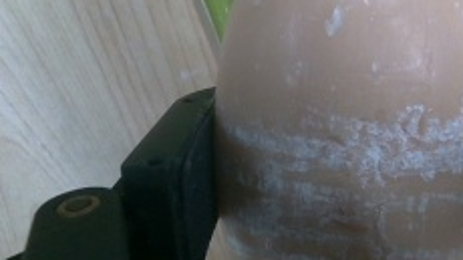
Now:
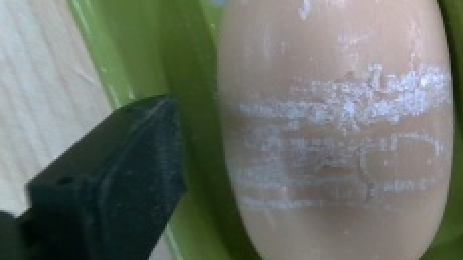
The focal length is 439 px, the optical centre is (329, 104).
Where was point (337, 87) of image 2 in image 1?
moved
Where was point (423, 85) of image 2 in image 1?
moved
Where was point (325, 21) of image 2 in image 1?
moved
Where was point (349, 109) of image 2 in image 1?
moved
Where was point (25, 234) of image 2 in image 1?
on the gripper
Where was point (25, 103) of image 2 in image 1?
out of view
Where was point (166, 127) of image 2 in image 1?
on the gripper
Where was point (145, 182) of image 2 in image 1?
on the gripper
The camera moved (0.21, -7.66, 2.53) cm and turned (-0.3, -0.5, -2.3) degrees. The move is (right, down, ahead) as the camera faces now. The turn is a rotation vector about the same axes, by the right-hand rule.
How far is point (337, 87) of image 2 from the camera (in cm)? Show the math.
Same point in image 1: it moved, so can't triangulate
Depth ≈ 8.2 cm
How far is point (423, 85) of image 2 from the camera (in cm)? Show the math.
Same point in image 1: it moved, so can't triangulate
Depth ≈ 8.6 cm
